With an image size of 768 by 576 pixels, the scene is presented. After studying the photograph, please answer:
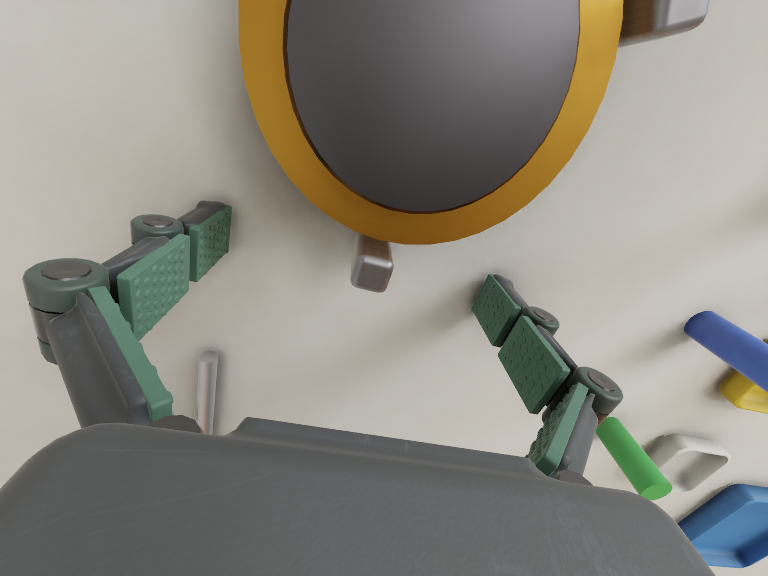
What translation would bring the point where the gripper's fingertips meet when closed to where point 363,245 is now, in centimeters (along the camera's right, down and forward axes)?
(0.3, -0.3, -5.0)

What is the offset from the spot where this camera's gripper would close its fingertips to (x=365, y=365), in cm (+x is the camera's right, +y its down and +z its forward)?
(-0.1, 6.2, 4.0)

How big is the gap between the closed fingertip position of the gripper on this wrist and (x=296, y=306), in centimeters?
4.8

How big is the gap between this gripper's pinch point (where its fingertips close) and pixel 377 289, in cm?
5.4

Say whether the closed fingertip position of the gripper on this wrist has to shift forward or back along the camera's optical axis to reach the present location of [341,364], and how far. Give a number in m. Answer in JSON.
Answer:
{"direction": "forward", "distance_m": 0.039}

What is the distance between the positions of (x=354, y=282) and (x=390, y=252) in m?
0.018

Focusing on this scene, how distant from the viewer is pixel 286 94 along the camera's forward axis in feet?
0.308

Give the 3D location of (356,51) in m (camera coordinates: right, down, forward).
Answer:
(-0.007, -0.064, 0.088)

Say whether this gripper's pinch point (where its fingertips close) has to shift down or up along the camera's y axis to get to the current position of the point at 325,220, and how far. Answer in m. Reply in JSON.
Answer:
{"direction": "up", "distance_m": 0.021}

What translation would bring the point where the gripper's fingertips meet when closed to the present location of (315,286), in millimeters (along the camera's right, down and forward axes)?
(-27, 11, 10)

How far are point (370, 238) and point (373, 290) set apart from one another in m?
0.022

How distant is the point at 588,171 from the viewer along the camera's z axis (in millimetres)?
157

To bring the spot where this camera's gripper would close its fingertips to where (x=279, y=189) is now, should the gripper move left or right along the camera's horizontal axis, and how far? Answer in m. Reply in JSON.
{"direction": "left", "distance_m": 0.038}

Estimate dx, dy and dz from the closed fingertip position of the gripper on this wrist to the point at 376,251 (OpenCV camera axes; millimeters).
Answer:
(8, -1, -52)

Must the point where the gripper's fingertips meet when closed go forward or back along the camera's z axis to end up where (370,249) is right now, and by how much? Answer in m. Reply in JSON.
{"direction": "back", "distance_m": 0.052}

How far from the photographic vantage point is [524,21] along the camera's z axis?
0.087m

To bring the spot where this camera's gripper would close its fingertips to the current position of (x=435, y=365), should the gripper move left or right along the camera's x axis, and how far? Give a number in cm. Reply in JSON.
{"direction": "right", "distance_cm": 4.4}

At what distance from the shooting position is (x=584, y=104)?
0.100 m

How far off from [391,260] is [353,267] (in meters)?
0.014

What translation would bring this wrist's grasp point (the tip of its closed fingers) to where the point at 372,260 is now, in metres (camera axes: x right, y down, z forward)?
(0.006, 0.003, -0.057)
